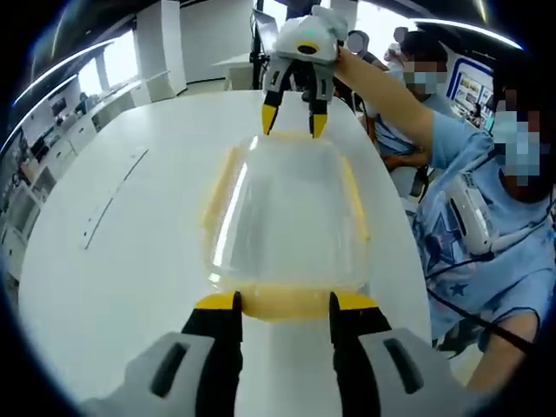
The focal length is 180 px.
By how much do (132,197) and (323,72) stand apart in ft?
1.259

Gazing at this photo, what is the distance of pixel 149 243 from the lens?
20.8cm

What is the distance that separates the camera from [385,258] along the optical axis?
0.706ft

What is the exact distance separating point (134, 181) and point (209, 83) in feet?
14.915

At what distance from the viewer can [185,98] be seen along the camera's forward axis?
24.07 inches

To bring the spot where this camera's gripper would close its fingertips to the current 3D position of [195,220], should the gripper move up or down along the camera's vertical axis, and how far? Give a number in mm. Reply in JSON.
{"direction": "up", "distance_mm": 33}

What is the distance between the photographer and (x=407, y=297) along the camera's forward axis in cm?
17.8

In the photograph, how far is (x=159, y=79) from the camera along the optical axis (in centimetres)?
248.2

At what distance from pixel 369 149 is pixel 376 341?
41.7 centimetres

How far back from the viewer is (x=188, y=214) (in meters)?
0.245

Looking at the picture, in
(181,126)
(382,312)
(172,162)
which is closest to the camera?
(382,312)

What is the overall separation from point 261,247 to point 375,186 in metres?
0.229

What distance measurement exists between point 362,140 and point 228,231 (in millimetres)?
382

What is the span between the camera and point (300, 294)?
0.367 feet

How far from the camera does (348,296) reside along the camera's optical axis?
3.61 inches

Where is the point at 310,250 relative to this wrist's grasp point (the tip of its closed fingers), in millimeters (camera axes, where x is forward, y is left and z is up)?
(94, -37, -1)

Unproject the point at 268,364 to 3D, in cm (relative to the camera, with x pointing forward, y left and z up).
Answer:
(13.4, 1.5, -15.8)

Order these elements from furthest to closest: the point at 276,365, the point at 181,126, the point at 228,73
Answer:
the point at 228,73, the point at 181,126, the point at 276,365

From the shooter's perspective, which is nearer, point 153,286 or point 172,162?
point 153,286

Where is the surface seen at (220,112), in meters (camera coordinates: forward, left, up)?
(0.477, 0.188, 0.288)

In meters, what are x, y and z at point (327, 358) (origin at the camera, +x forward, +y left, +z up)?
(0.139, -0.047, -0.157)

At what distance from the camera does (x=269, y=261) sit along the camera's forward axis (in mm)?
207

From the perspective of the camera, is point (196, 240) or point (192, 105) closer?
point (196, 240)

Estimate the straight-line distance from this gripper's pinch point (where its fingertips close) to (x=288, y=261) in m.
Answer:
0.084

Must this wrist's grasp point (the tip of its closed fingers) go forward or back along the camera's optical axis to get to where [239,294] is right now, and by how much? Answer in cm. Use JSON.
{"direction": "back", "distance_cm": 2.1}

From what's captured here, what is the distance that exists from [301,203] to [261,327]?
0.175 m
